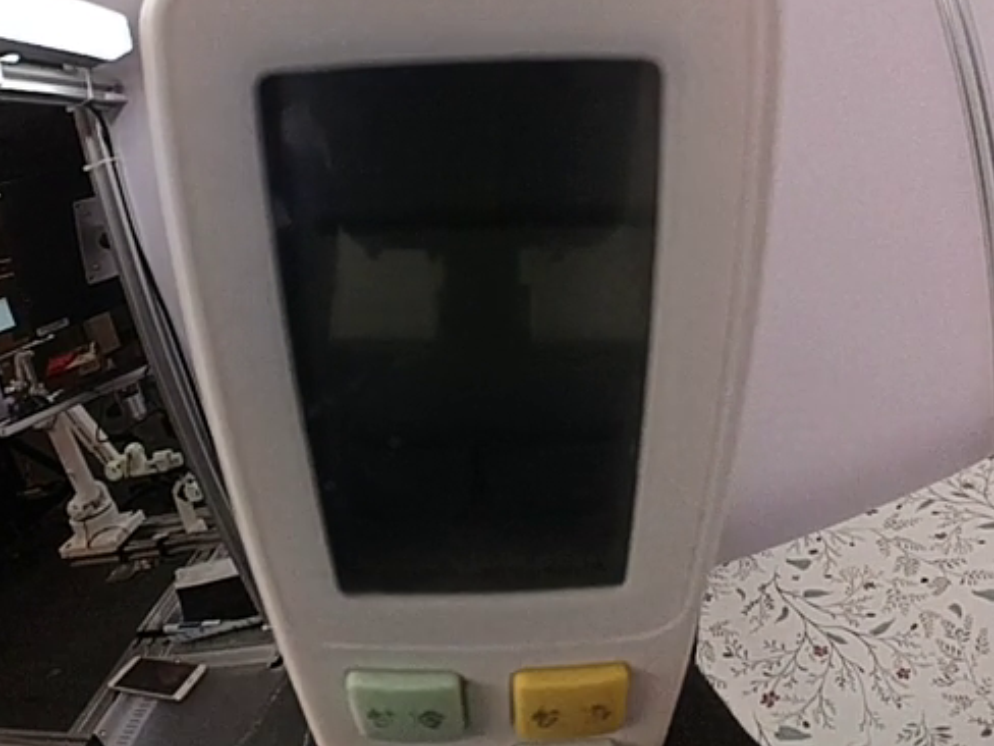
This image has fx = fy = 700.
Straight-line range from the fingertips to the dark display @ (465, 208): 3.0 in.
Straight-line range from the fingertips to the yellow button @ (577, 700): 1.7 in.
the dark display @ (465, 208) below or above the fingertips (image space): Above.
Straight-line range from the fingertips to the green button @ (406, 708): 1.7 in.
